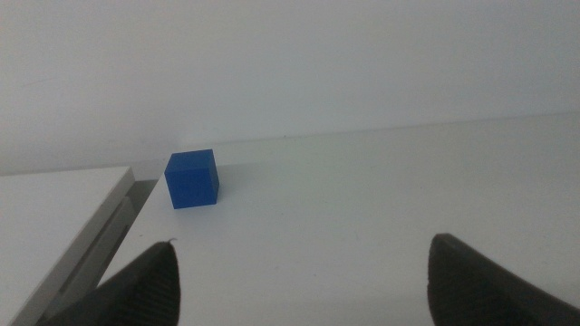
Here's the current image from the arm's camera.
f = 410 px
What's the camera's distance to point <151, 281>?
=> 98 millimeters
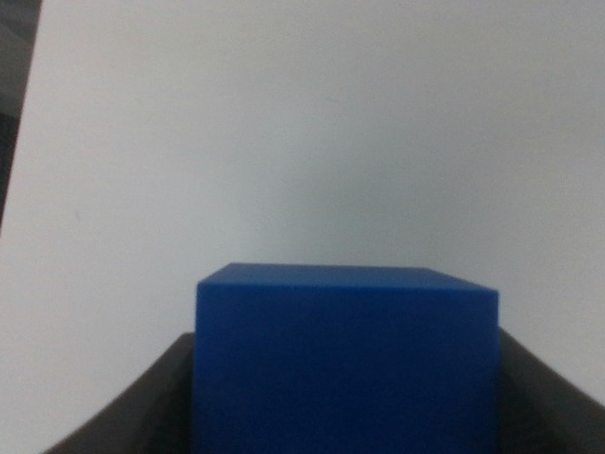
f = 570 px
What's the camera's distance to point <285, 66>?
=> 181 millimeters
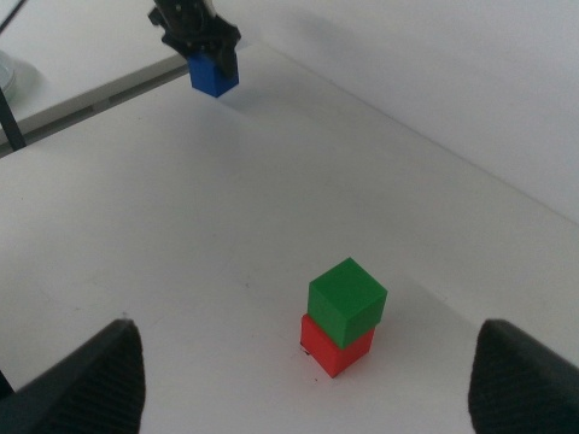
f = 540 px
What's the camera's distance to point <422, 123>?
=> 778 millimeters
